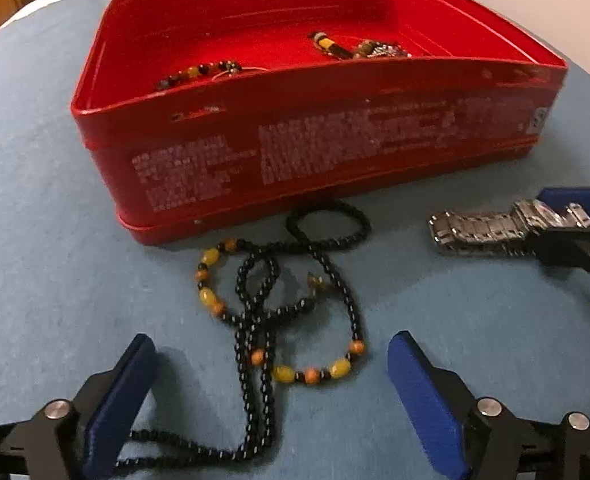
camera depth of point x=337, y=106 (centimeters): 11.1
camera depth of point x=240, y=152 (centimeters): 11.3
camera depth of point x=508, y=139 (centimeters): 15.9
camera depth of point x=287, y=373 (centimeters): 10.4
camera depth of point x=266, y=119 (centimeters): 10.6
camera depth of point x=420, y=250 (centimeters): 13.6
